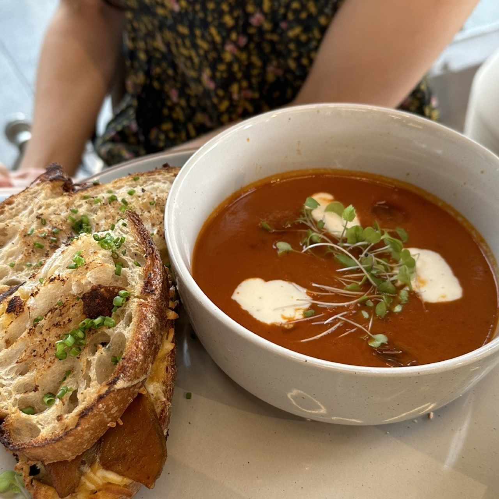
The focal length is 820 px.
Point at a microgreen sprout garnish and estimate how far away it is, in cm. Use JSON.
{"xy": [356, 270], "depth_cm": 30.1}
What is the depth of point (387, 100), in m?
0.390
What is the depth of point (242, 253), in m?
0.310
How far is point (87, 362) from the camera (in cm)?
26.9
